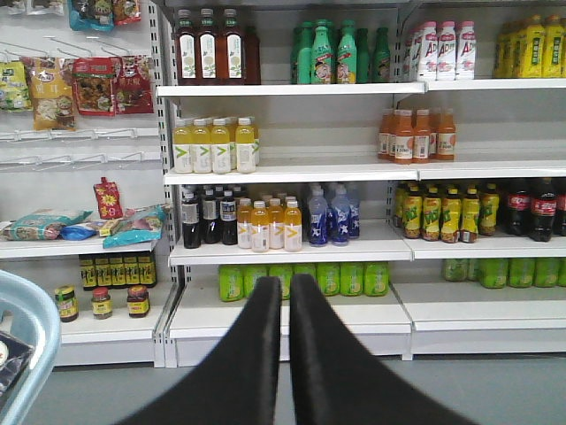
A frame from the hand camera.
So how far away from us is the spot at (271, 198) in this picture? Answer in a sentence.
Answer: The z-distance from the camera to the spot at (271, 198) is 1.66 m.
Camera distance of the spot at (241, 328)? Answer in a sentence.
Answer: In camera coordinates, the spot at (241, 328) has a depth of 0.09 m.
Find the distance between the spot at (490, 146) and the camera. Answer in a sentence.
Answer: In camera coordinates, the spot at (490, 146) has a depth of 1.80 m.
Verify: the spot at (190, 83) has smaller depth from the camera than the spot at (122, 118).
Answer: Yes
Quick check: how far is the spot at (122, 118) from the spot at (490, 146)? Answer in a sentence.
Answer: The Euclidean distance from the spot at (122, 118) to the spot at (490, 146) measures 1.49 m.
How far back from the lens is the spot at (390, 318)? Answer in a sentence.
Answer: From the lens, the spot at (390, 318) is about 1.63 m away.
